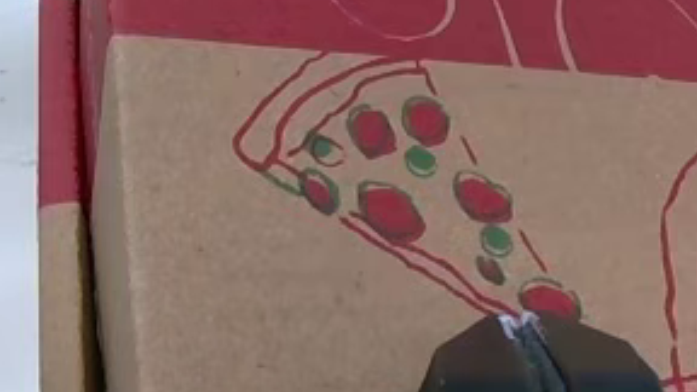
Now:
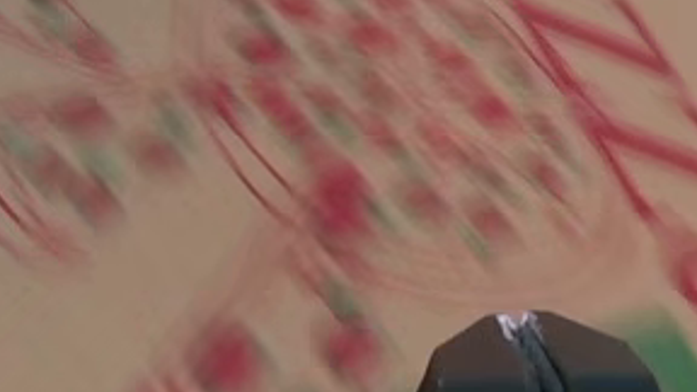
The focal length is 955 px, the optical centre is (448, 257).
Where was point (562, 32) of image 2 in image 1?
out of view
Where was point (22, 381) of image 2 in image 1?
out of view
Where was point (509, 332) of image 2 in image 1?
on the gripper
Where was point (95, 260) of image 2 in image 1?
out of view
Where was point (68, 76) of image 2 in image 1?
hidden
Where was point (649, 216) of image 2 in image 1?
out of view
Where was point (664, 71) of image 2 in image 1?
out of view
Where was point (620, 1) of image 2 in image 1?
out of view
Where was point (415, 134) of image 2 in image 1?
out of view
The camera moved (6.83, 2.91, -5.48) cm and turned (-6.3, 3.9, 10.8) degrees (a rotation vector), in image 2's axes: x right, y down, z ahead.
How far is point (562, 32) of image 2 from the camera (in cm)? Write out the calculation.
Match in image 1: out of view, so can't triangulate
Depth ≈ 20.7 cm
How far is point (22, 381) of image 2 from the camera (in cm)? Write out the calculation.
Match in image 1: out of view, so can't triangulate
Depth ≈ 13.4 cm
